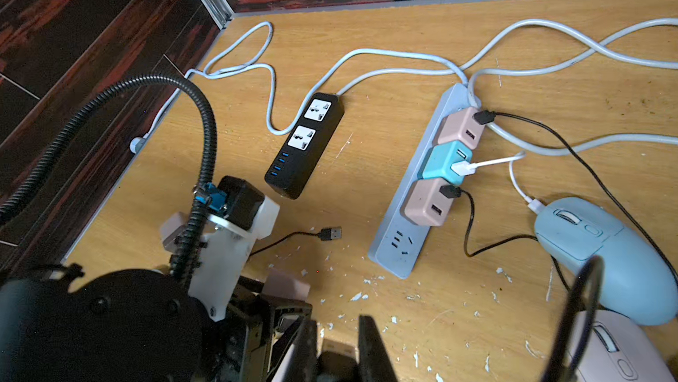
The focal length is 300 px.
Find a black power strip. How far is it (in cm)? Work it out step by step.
Pixel: (307, 142)
Endpoints: (278, 192), (334, 95)
Size in pixels = √((334 - 278)² + (192 - 95)²) = 112 px
Real size ≈ 16.1 cm
Depth = focal length · real size / size in pixels = 300 · 16.1 / 112 = 43.1 cm
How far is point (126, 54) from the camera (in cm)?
64.0
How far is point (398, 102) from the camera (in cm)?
44.4
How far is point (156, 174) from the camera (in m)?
0.56
